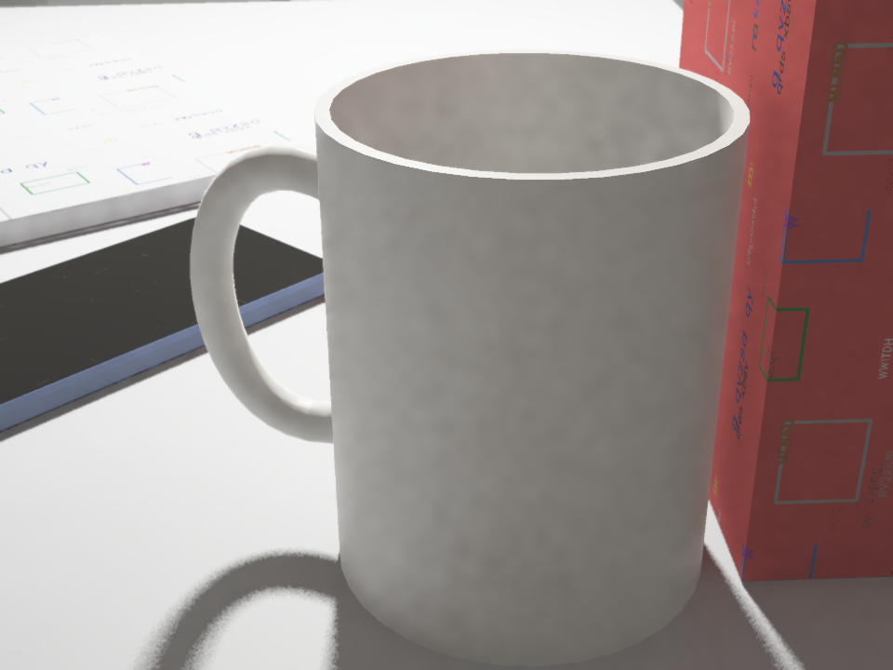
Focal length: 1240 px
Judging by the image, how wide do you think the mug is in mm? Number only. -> 120
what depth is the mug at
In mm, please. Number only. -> 224
